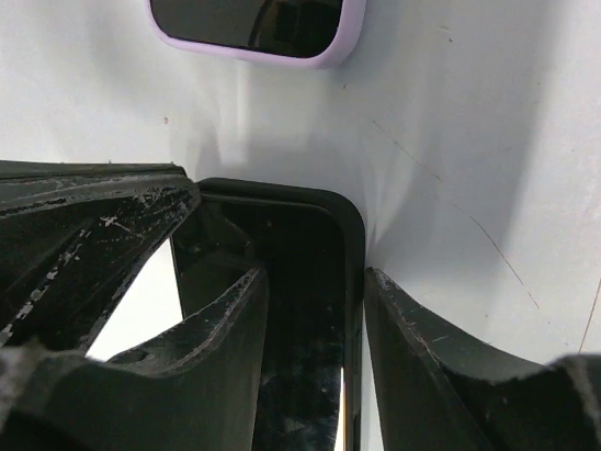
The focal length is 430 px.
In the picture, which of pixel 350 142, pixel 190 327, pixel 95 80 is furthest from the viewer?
pixel 95 80

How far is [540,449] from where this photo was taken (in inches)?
1.50

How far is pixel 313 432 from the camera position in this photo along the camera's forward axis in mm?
176

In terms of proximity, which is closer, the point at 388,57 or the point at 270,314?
the point at 388,57

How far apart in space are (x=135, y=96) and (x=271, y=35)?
0.076 meters

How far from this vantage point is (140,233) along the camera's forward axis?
138 mm

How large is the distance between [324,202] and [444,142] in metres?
0.043

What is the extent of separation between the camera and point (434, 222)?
5.39 inches

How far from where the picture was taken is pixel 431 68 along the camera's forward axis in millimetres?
124

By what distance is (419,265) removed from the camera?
5.65 inches

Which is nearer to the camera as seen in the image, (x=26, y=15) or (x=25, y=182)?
(x=25, y=182)

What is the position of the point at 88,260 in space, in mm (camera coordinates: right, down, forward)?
(-62, 10, 126)

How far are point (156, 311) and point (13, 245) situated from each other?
0.111m

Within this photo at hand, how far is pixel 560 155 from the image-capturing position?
115 millimetres

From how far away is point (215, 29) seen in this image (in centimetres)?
13.8

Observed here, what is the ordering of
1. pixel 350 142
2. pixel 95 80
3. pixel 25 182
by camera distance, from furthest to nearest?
pixel 95 80, pixel 350 142, pixel 25 182

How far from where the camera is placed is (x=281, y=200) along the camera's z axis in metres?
0.150

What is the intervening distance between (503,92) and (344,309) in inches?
3.37

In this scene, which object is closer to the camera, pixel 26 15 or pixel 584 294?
pixel 584 294

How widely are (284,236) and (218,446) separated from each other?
8.3 centimetres

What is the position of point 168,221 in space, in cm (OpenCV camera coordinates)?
(-4.5, -0.2, 14.5)

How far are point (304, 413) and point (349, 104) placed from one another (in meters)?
0.123

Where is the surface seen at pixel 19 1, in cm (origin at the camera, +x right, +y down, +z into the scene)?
(-12.4, -9.8, 19.1)
